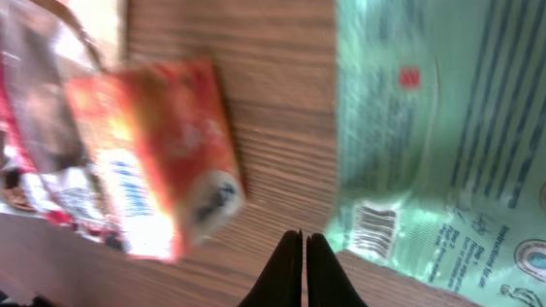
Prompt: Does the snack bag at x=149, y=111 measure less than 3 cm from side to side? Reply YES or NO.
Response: NO.

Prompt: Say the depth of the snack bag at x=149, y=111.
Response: About 11.3 cm.

